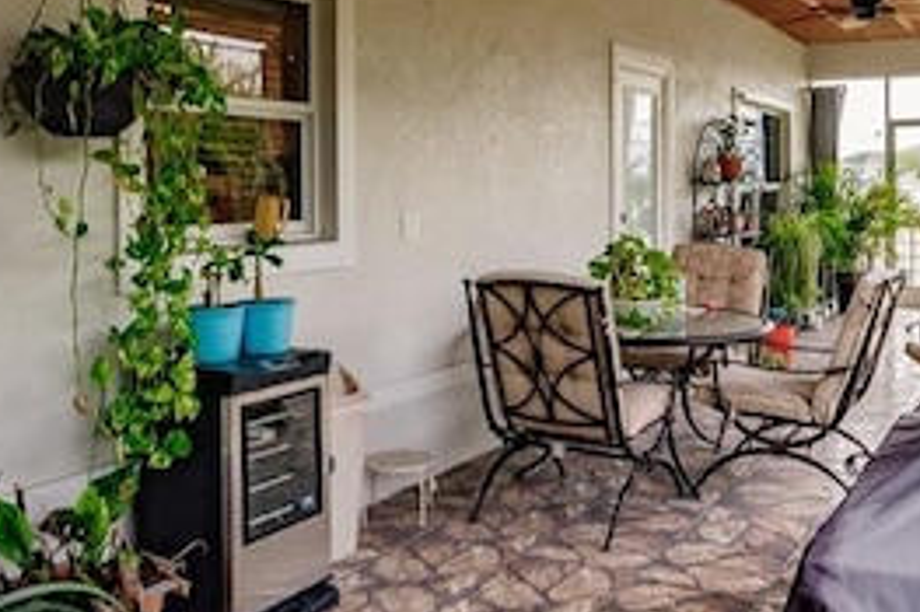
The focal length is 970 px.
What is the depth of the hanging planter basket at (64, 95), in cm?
261.3
